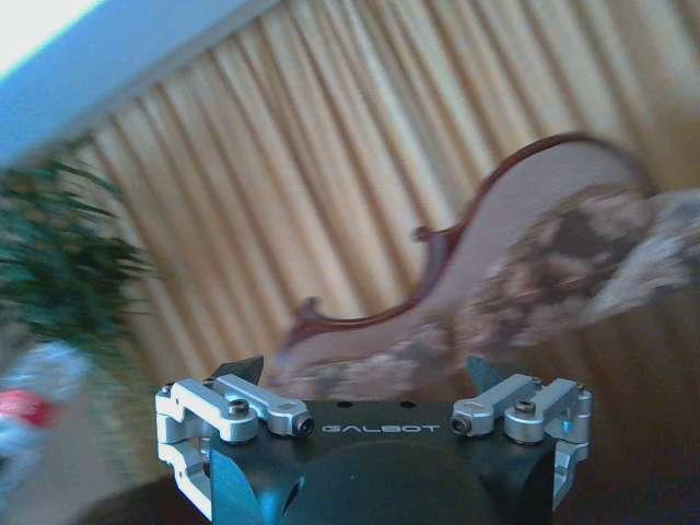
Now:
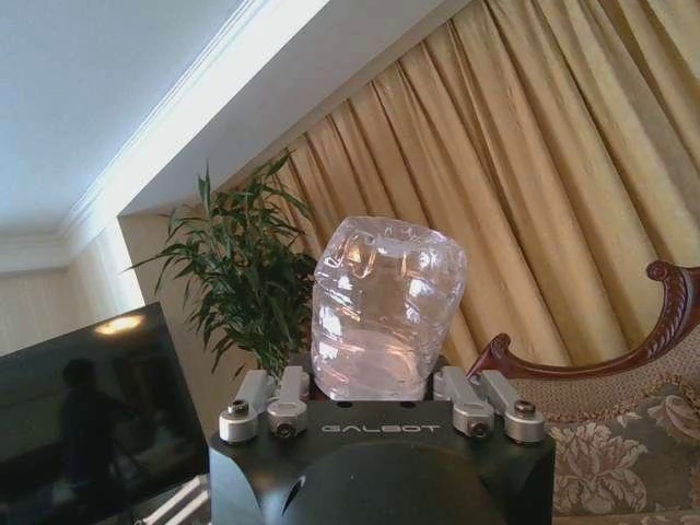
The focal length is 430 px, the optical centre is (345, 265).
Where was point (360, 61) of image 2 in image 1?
[169, 45]
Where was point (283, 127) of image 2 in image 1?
[85, 105]
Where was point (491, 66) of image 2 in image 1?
[295, 65]
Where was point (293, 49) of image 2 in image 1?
[94, 21]
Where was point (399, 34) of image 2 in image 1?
[208, 24]
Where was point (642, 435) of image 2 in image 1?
[414, 355]
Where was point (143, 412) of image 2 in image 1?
out of view
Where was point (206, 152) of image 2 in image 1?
out of view
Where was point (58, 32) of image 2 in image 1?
out of view
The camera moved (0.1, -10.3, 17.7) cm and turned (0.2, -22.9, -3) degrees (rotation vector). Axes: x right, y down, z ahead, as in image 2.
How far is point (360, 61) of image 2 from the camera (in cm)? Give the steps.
Same point in image 1: (169, 45)
Lens distortion: small
Without the rotation = (169, 45) rotated by (-0.2, 22.9, 3) degrees = (360, 58)
Parallax in y = 58 - 61 = -3 px, too small to triangulate
Depth: about 206.7 cm
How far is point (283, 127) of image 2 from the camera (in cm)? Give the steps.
Same point in image 1: (85, 105)
Lens distortion: small
Without the rotation = (85, 105) rotated by (-0.2, 22.9, 3) degrees = (290, 120)
Parallax in x = 290 - 283 = 7 px, too small to triangulate
Depth: about 242.1 cm
